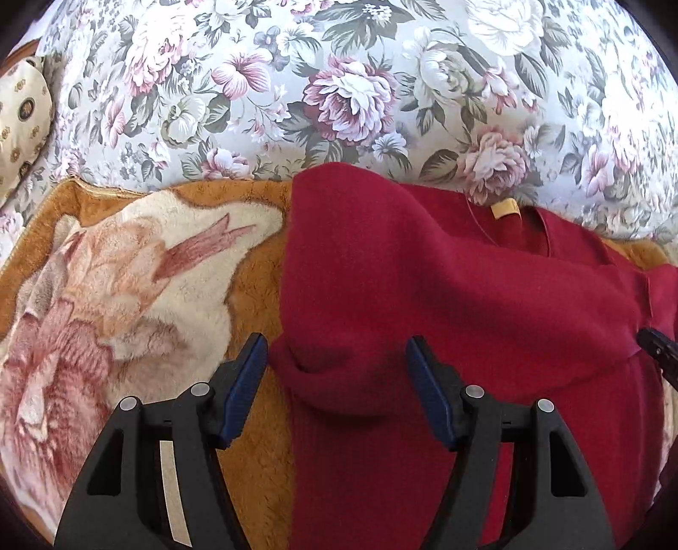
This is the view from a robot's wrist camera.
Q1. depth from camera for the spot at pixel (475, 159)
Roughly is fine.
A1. 0.21 metres.

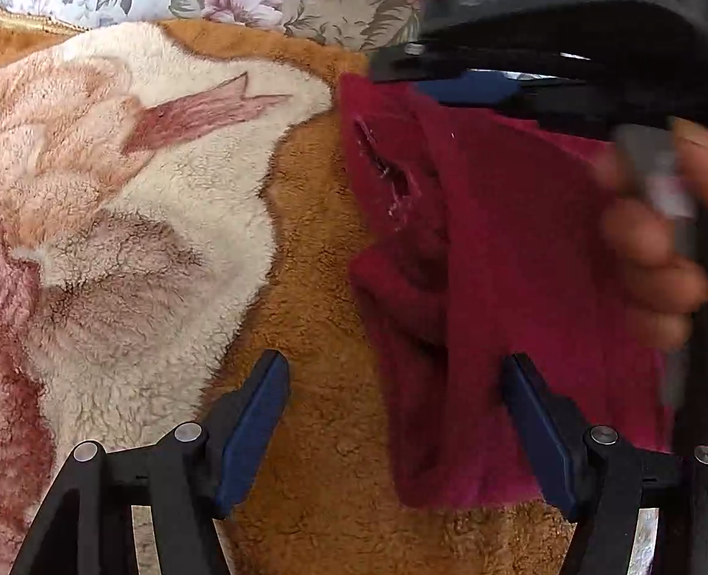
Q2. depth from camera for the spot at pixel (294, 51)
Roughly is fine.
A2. 0.21 metres.

